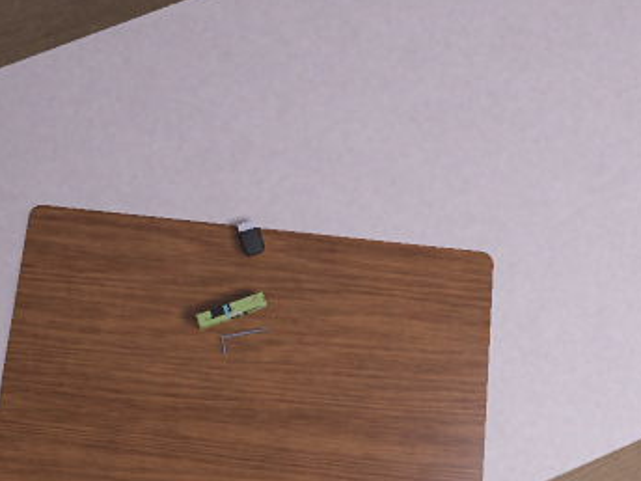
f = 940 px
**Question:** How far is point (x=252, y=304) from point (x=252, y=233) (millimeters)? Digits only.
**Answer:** 92

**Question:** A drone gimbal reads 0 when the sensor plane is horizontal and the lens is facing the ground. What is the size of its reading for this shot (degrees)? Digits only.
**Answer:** 12

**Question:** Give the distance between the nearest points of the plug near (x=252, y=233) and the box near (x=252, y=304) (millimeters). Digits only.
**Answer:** 50

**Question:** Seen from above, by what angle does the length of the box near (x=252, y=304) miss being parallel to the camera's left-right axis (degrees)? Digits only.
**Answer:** 20

